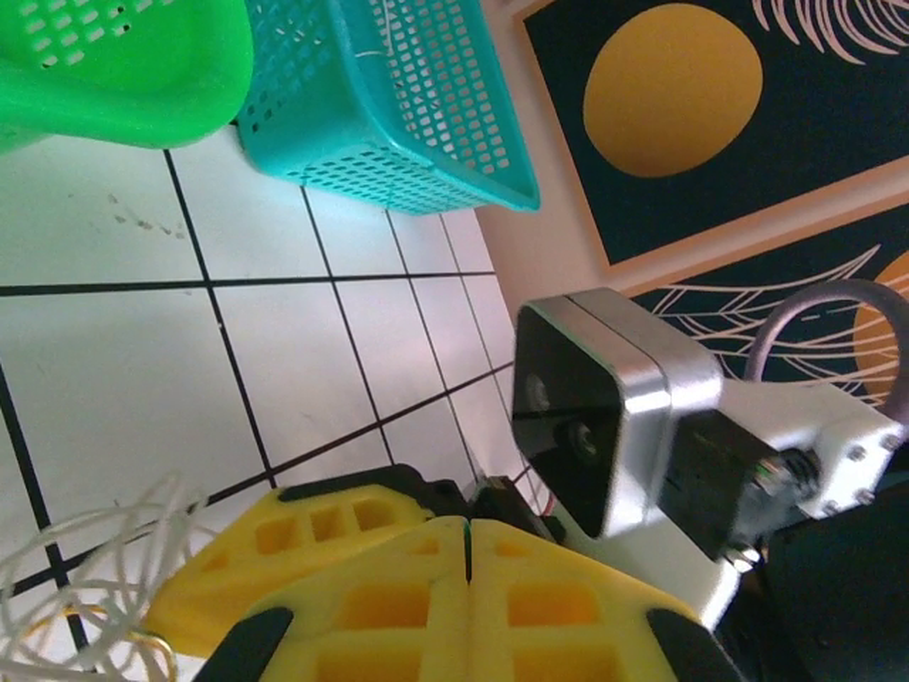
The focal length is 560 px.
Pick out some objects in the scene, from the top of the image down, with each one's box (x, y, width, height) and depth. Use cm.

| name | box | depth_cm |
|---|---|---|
| teal plastic basket | [239, 0, 301, 215] | 50.9 |
| green plastic basket | [0, 0, 253, 152] | 20.2 |

